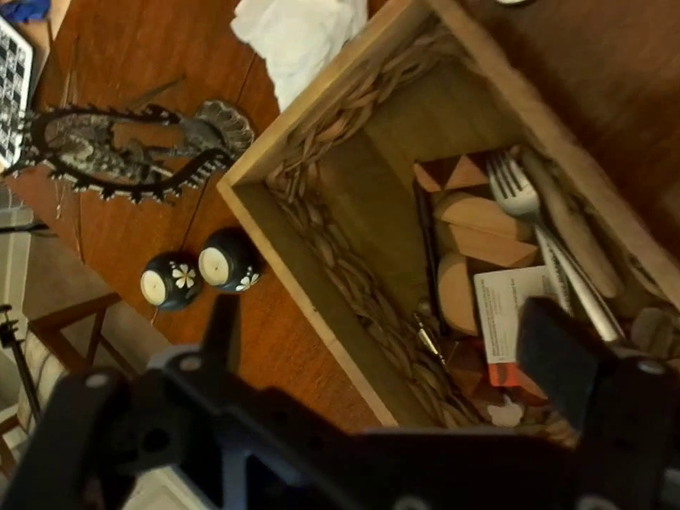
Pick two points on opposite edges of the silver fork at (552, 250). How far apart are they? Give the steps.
True size ≈ 15.7 cm
Edges: (489, 155), (613, 341)
Size in the image = sqrt((613 - 489)^2 + (341 - 155)^2) = 224 px
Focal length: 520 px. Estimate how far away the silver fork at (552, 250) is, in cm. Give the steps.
Depth = focal length * true size / size in the image = 520 * 15.7 / 224 = 36.4 cm
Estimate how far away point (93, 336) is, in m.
1.892
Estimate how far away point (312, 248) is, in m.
0.413
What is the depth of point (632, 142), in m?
0.357
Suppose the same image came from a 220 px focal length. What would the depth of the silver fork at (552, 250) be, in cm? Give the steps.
Depth = focal length * true size / size in the image = 220 * 15.7 / 224 = 15.4 cm
